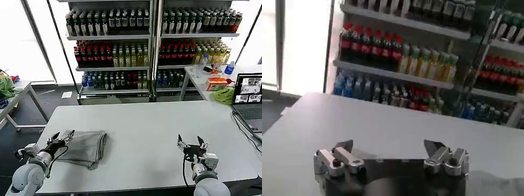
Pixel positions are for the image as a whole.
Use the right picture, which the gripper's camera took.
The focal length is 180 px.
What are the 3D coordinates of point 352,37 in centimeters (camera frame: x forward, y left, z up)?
(117.1, 27.5, 40.7)

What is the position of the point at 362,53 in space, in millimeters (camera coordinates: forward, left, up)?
(1205, 212, 306)

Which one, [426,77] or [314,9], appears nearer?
[426,77]

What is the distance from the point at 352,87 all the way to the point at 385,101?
269mm

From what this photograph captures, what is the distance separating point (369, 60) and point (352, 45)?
0.153m

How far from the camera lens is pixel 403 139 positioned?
1.295ft

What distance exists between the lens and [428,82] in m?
1.302

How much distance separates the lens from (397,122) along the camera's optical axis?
0.460 metres

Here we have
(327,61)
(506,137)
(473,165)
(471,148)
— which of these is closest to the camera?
(473,165)

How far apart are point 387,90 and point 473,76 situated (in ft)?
1.950

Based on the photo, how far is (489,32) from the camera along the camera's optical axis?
1127 millimetres

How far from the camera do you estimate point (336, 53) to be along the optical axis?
3.964 feet

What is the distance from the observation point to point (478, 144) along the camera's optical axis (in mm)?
458

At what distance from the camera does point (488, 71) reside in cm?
136.3

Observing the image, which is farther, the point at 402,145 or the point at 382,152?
the point at 402,145

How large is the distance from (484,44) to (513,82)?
0.474 meters

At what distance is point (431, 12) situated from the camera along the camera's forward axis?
1.205m

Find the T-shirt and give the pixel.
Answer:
(506,187)
